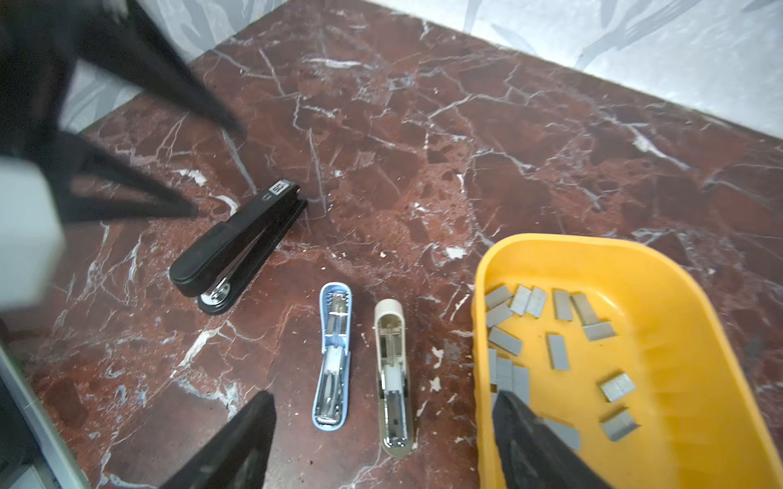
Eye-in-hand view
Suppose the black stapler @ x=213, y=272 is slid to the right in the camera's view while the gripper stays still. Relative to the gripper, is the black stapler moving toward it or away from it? toward it
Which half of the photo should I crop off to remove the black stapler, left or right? left
